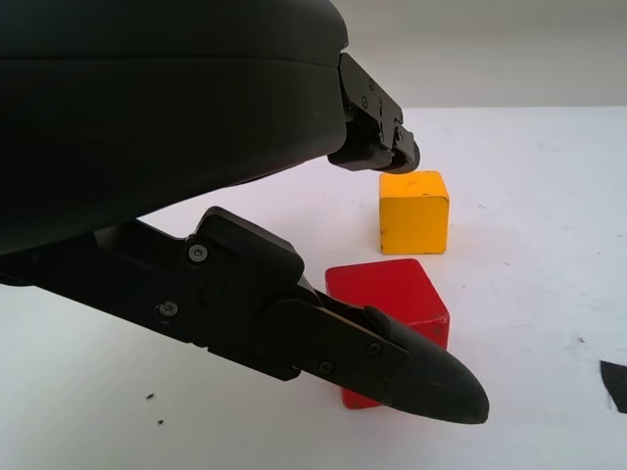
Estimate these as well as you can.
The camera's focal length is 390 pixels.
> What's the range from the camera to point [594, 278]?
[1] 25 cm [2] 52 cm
[1]
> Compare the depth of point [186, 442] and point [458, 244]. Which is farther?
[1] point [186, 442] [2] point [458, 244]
[2]
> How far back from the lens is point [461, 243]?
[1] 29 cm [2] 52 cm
[1]
